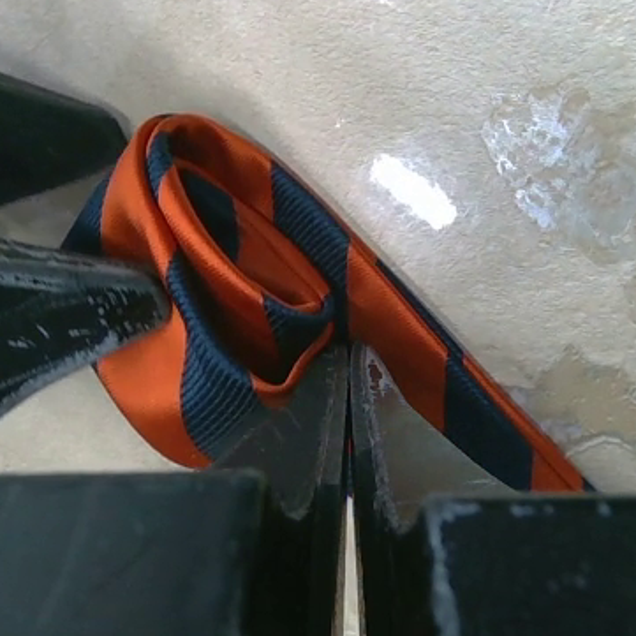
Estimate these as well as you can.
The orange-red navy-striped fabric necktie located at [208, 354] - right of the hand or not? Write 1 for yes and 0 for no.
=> 0
